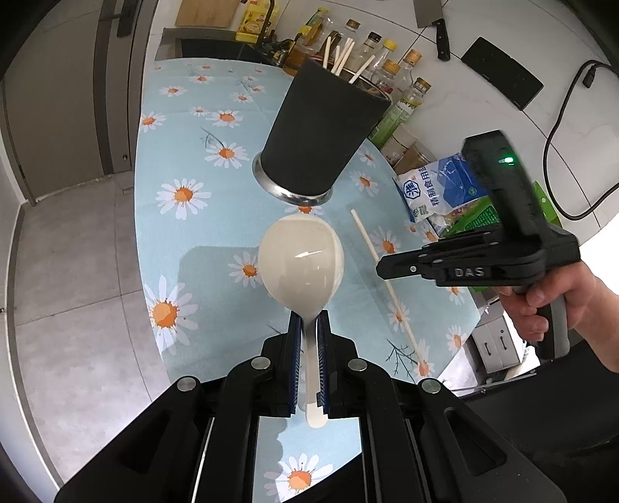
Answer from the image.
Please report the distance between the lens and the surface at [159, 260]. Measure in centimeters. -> 18.9
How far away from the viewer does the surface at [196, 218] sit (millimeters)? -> 227
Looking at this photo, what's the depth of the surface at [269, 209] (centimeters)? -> 27.4
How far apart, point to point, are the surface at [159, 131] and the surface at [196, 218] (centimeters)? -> 18.2
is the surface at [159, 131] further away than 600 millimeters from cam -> no
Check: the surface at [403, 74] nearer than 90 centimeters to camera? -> yes
